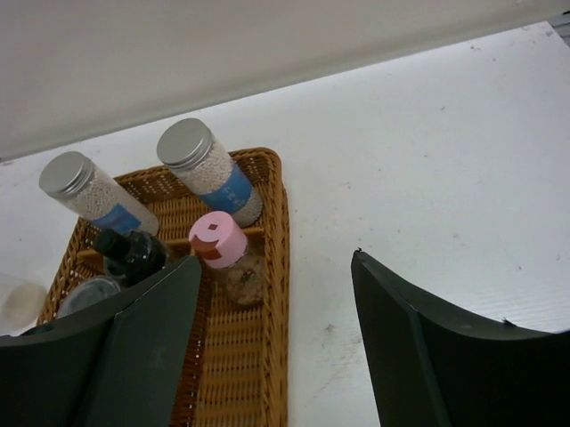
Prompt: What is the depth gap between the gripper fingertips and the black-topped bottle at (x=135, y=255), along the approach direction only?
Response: approx. 11 cm

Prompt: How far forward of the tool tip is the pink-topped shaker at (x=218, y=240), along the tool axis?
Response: approx. 11 cm

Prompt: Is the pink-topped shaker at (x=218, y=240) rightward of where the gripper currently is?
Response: no

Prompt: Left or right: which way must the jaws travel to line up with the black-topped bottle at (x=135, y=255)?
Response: left

